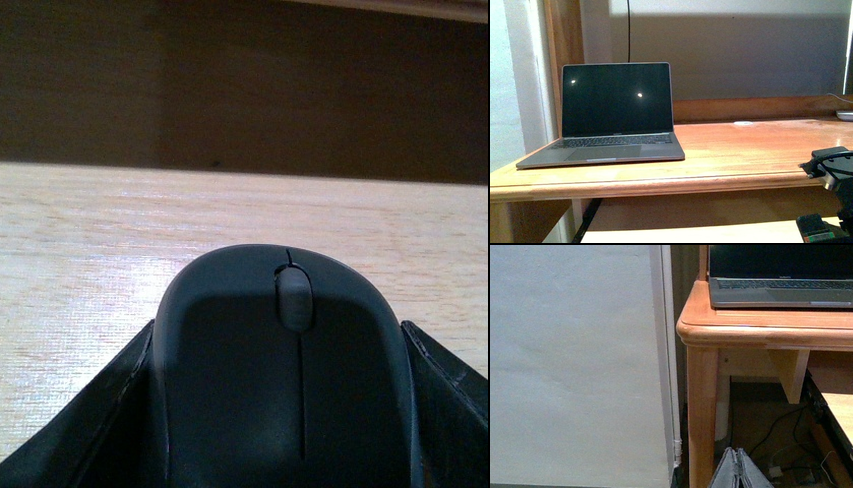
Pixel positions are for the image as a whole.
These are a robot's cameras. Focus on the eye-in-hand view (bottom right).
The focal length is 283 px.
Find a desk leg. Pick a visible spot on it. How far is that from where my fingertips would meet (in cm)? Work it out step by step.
Where the fingertips would meet: pixel (732, 458), depth ≈ 10.2 cm
Desk leg: pixel (702, 417), depth ≈ 39.1 cm
Ahead = object depth − fingertip depth = 39.1 − 10.2 = 28.9 cm
Right of the fingertips ≈ -1.7 cm
Down from the fingertips ≈ 0.4 cm
Total distance = √(ahead² + right² + down²) = √(28.9² + (-1.7)² + 0.4²) = 29.0 cm
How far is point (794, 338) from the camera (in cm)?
30.5
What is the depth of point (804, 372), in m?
0.35
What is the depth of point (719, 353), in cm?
34.1
